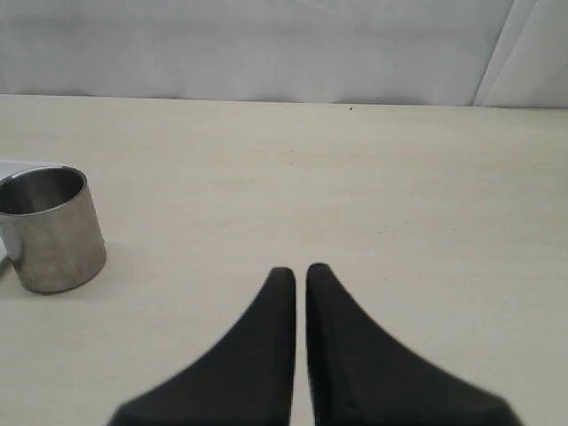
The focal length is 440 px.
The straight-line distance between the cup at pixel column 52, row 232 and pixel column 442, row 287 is 12.5 inches.
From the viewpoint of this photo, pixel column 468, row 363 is 12.4 inches away.
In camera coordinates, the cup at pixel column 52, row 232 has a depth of 13.1 inches.
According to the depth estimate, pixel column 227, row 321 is 13.2 inches from the camera.
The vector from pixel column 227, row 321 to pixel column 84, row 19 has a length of 21.2 inches.
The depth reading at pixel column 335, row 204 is 18.6 inches.
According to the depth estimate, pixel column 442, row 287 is 14.9 inches from the camera.
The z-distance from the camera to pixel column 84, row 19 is 25.7 inches.
